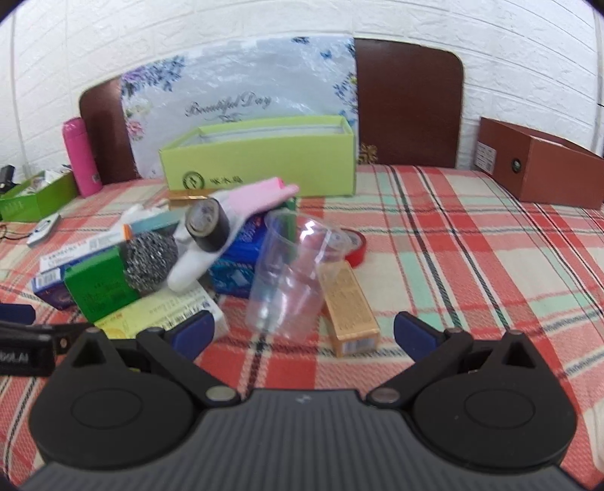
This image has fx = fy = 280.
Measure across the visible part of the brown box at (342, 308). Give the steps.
Real span ≈ 3.2 cm
Endpoints: (325, 314), (367, 302)
Apparent span = sqrt((367 - 325)^2 + (314 - 302)^2) = 44 px
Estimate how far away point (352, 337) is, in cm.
17.6
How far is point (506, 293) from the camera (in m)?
0.219
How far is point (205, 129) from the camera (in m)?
0.486
